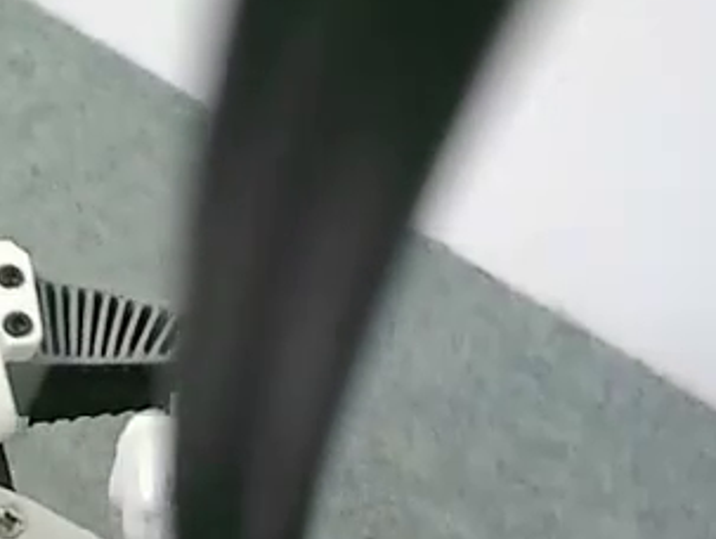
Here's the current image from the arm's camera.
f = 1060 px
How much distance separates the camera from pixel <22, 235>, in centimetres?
52.4
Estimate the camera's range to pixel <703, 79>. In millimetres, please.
503
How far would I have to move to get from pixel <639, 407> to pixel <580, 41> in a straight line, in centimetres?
17.6
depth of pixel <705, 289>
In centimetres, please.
55.4
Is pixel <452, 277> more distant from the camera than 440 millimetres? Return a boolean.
true
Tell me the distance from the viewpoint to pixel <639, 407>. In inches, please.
20.8
